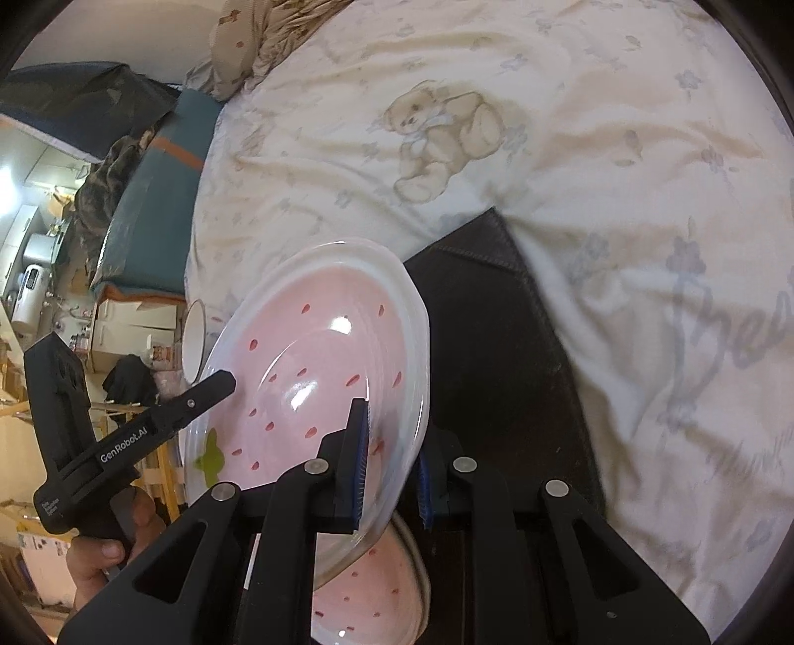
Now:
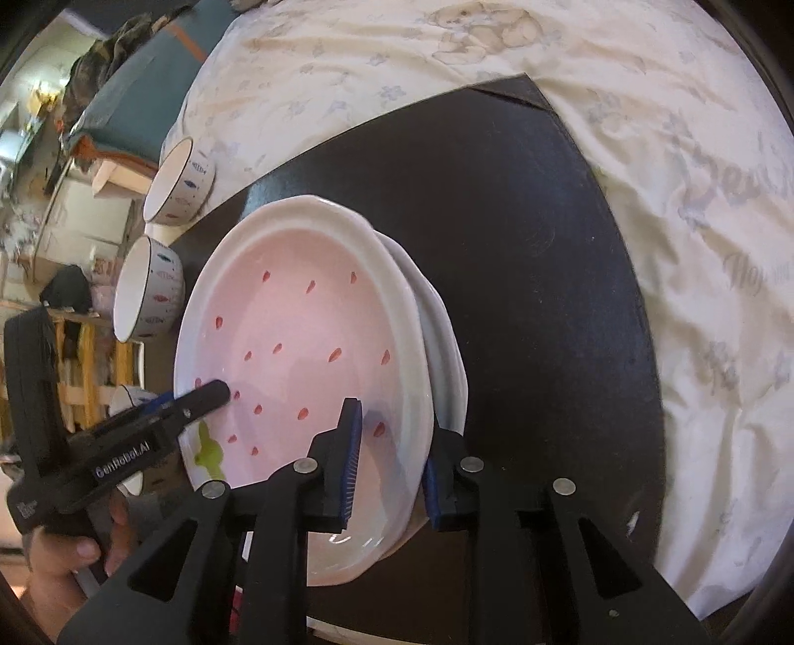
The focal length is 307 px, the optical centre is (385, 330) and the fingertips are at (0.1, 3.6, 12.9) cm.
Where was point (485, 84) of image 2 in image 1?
[451, 238]
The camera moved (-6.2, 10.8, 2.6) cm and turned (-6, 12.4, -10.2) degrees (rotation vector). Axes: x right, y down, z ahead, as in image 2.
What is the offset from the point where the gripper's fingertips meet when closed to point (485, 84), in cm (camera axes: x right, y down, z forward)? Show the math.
Match in image 1: (451, 238)
Lens distortion: too large to triangulate
Depth by eye ~ 16.4 cm
Right of the camera ~ 7.5 cm
Down from the camera ~ -18.3 cm
Offset = (right, down, depth) - fingertips = (7.5, -18.3, 16.4) - (0.1, 3.6, 12.9) = (7.4, -21.9, 3.5) cm
Would the fingertips close on that exact spot? no
